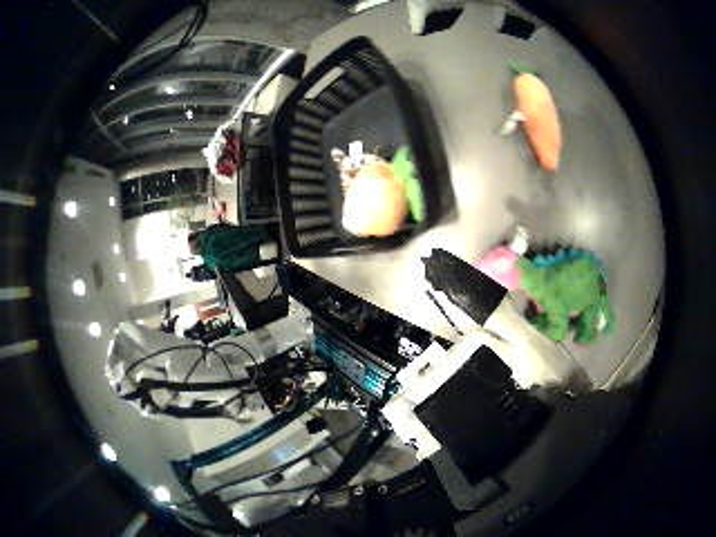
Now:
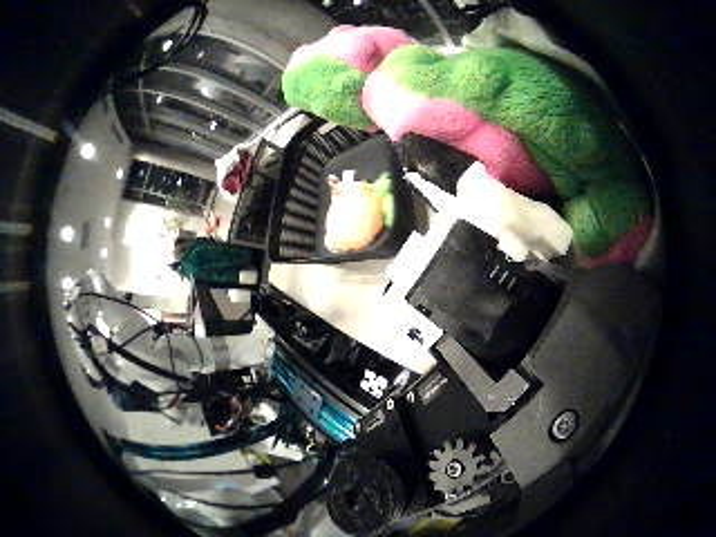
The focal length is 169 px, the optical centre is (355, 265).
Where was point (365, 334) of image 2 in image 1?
[398, 309]
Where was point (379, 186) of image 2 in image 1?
[398, 168]
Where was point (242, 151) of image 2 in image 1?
[227, 131]
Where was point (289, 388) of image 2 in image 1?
[333, 358]
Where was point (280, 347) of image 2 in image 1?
[319, 325]
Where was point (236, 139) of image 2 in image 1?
[216, 120]
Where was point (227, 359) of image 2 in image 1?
[273, 345]
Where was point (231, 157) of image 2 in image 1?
[217, 141]
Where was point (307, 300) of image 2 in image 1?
[335, 277]
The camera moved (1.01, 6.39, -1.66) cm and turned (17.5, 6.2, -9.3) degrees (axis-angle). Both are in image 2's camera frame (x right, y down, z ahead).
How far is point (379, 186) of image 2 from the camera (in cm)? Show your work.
In image 1: (398, 168)
Lens distortion: too large to triangulate
Estimated depth ≈ 22.5 cm
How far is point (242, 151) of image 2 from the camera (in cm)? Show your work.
In image 1: (227, 131)
Lens distortion: too large to triangulate
Estimated depth ≈ 119.4 cm
